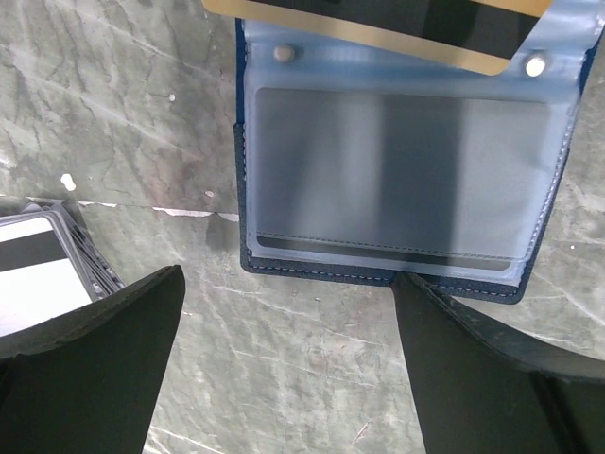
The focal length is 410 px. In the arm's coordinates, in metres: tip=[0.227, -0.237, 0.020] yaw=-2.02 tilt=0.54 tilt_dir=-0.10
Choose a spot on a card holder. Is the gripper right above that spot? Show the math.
Card holder: pixel (401, 150)
Going straight down, the gripper lands at: (290, 271)
Offset right in the image ≈ 0.036 m
Offset up in the image ≈ 0.047 m
Image right, in the arm's axes = (cos(yaw), sin(yaw)) = (cos(-2.02), sin(-2.02)) = (-0.434, -0.901)
Image up, in the arm's axes = (-sin(yaw), cos(yaw)) = (0.901, -0.434)
Move = offset right × image right + offset up × image up = 0.036 × (-0.434, -0.901) + 0.047 × (0.901, -0.434) = (0.027, -0.053) m
Target = tip + move = (0.227, -0.237) + (0.027, -0.053) = (0.254, -0.290) m
Length of the move = √(0.027² + (-0.053)²) = 0.059 m
Lined up (within 0.02 m)? 0.059 ≥ 0.02, so no
